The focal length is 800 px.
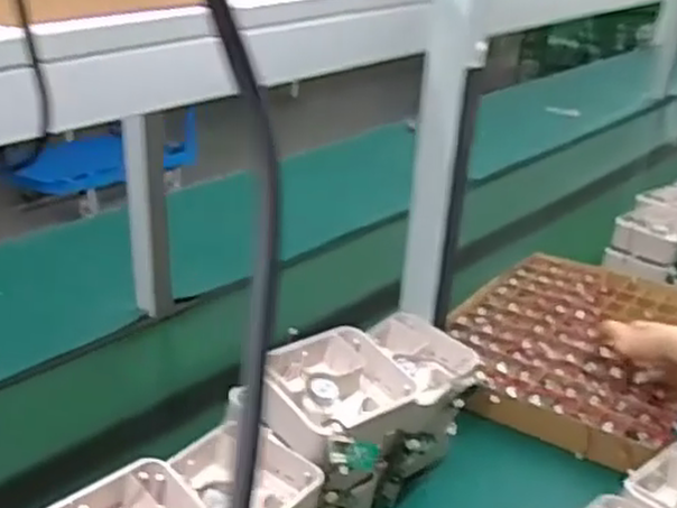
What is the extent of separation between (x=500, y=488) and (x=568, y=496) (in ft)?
0.234

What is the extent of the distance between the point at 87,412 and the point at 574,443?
2.058ft

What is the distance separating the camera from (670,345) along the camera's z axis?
33.89 inches

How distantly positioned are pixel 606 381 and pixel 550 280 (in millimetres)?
256

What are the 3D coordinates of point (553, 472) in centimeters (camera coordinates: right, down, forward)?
(22.5, 23.5, 86.1)

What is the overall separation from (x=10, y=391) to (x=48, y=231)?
0.409 meters

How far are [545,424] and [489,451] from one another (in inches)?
2.70

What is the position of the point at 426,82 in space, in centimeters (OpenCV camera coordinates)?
(7.5, -15.1, 78.9)

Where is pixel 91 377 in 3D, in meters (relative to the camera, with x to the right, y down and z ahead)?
(-0.346, 0.172, 1.076)

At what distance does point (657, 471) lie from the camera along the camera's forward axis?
75.2cm

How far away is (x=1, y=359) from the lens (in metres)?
1.275

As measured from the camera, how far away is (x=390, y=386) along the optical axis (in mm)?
716

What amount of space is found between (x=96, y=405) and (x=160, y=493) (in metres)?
0.586

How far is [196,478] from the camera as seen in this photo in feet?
2.064

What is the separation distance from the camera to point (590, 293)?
1.154 metres

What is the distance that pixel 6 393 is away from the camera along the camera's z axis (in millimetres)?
986

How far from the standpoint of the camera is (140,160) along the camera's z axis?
42.14 inches

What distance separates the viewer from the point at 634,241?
1.274 meters
